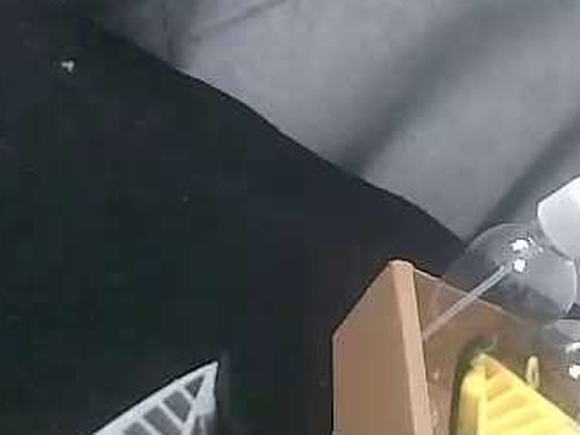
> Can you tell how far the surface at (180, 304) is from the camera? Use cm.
33 cm
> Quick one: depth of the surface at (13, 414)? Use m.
0.25 m
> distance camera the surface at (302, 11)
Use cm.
54 cm
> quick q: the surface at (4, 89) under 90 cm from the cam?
yes
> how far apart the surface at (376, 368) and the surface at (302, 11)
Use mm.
312 mm
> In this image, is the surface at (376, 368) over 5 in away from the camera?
yes
